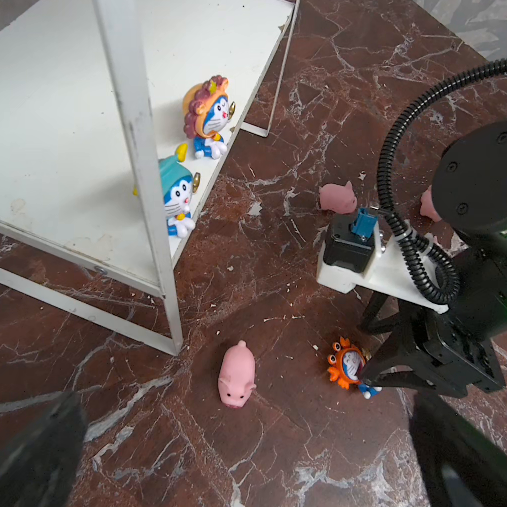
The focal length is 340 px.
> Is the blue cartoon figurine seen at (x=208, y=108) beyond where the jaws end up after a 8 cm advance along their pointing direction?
Yes.
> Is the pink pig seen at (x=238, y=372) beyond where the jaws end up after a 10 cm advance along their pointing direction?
Yes.
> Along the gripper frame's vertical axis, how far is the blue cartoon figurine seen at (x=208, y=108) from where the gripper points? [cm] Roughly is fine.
5 up
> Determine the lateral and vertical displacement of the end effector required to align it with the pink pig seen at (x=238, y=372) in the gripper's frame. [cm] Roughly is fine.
1 to the left, 16 down
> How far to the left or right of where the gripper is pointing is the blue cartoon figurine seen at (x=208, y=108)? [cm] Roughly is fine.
2 to the left
